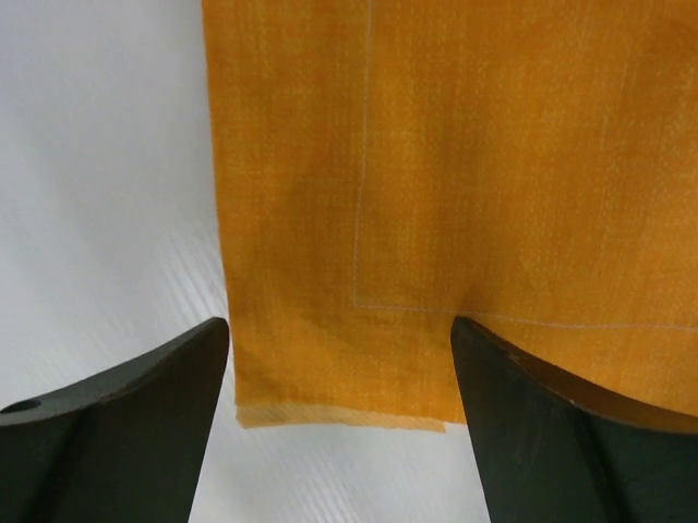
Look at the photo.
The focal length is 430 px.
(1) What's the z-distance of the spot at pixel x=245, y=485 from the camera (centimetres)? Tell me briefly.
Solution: Maybe 19.1 cm.
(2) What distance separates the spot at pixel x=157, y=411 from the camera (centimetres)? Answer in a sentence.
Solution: I'd estimate 9.2 cm.
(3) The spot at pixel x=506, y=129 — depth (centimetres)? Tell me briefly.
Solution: About 12.4 cm from the camera.
